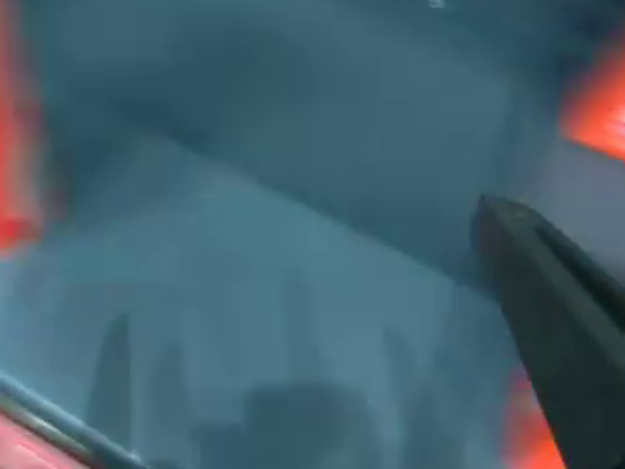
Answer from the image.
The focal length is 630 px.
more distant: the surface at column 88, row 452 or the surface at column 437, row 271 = surface at column 437, row 271
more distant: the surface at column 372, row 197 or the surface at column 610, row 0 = surface at column 610, row 0
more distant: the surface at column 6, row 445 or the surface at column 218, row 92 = surface at column 218, row 92
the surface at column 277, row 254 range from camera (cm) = 27.6
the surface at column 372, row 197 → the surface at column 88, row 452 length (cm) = 16.9
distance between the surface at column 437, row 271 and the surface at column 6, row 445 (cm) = 19.0
